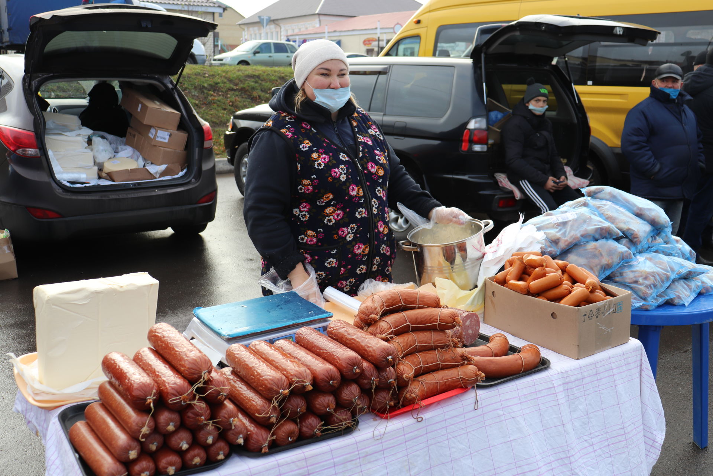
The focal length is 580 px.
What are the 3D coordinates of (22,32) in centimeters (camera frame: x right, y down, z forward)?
(-561, -346, 973)

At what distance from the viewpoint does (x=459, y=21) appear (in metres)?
8.05

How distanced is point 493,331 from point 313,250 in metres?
0.84

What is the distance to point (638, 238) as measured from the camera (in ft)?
8.83

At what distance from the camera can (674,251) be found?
284 centimetres

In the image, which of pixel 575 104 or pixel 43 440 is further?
pixel 575 104

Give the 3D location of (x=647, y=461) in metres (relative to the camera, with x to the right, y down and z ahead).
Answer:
(1.17, 0.90, 2.32)

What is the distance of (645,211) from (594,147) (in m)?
3.99

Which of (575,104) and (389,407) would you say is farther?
(575,104)

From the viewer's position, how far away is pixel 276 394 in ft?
4.81

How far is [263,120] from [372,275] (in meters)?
5.17

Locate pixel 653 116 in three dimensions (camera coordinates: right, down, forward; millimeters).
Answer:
(2631, -1076, 5133)

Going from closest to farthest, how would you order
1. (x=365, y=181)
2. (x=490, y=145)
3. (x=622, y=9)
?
(x=365, y=181), (x=490, y=145), (x=622, y=9)

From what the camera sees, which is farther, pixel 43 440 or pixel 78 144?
pixel 78 144

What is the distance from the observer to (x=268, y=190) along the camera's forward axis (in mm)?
2371

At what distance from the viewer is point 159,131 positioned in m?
5.84

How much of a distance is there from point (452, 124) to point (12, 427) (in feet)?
13.9

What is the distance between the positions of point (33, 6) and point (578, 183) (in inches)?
364

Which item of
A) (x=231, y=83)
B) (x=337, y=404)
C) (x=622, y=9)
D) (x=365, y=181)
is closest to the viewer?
(x=337, y=404)

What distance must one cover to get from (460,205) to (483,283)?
3072 mm

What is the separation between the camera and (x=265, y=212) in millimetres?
2383

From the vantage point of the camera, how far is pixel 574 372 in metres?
2.07

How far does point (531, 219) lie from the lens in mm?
2854
